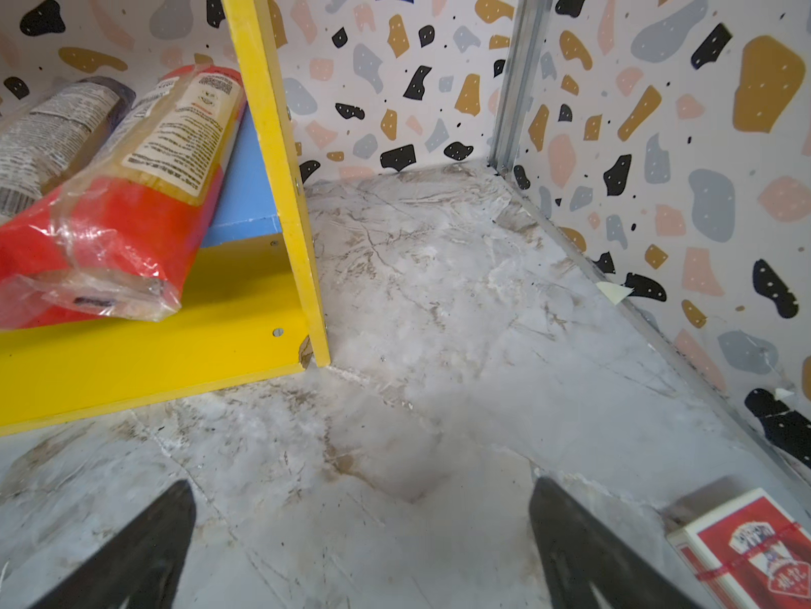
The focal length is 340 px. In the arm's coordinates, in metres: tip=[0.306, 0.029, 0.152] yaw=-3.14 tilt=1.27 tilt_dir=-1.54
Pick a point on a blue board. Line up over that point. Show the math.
Blue board: at (247, 216)
Going straight down, the gripper lands at: (378, 586)
Gap right in the image ≈ -0.062 m
Gap up in the image ≈ 0.134 m
Image right, in the arm's axes = (cos(yaw), sin(yaw)) = (cos(-3.14), sin(-3.14)) = (-1.000, -0.002)
Image up, in the arm's axes = (-sin(yaw), cos(yaw)) = (0.002, -1.000)
Move = gap right * image right + gap up * image up = -0.062 * (-1.000, -0.002) + 0.134 * (0.002, -1.000) = (0.062, -0.134) m
Target = tip + move = (0.306, 0.029) + (0.062, -0.134) = (0.368, -0.105) m
Length of the move = sqrt(0.062^2 + (-0.134)^2) = 0.148 m
Lined up already (within 0.02 m)? 0.148 >= 0.02, so no
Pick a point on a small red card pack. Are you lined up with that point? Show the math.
Small red card pack: at (750, 552)
Going straight down, the gripper lands at: (378, 586)
Gap right in the image ≈ 0.196 m
Gap up in the image ≈ 0.008 m
Image right, in the arm's axes = (cos(yaw), sin(yaw)) = (cos(-3.14), sin(-3.14)) = (-1.000, -0.002)
Image up, in the arm's axes = (-sin(yaw), cos(yaw)) = (0.002, -1.000)
Move = gap right * image right + gap up * image up = 0.196 * (-1.000, -0.002) + 0.008 * (0.002, -1.000) = (-0.196, -0.008) m
Target = tip + move = (0.306, 0.029) + (-0.196, -0.008) = (0.110, 0.021) m
Length of the move = sqrt((-0.196)^2 + (-0.008)^2) = 0.196 m
Lined up (within 0.02 m)? 0.196 >= 0.02, so no
